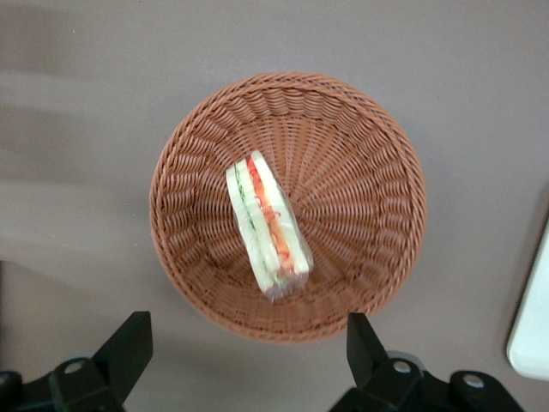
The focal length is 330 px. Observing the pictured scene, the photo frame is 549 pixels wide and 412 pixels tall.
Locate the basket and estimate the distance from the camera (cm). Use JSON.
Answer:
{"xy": [360, 172], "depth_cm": 38.3}

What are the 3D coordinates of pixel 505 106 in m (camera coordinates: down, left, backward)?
(-0.121, -0.265, -0.382)

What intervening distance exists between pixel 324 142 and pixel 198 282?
216 mm

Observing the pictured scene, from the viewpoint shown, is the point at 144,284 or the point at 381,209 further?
the point at 144,284

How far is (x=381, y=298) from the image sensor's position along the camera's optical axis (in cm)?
36.8

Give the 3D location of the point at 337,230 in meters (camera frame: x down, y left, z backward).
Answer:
(0.024, -0.072, -0.394)

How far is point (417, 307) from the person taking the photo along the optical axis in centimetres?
42.9

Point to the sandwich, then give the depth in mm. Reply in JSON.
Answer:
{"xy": [267, 227], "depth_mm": 309}

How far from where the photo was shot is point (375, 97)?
0.382 metres

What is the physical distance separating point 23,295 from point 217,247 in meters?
0.269

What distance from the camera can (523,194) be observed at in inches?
15.76

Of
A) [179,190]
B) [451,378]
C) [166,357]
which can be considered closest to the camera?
[451,378]

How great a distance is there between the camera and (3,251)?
42.2 cm

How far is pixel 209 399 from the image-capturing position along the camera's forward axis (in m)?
0.457

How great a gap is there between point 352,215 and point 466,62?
215mm

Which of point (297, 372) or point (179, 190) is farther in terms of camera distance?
point (297, 372)

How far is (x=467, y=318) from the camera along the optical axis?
16.94 inches

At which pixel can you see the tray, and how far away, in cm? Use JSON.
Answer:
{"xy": [533, 326], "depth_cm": 42.5}

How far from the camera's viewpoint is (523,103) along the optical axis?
1.250 feet

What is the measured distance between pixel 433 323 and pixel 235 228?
0.286 meters
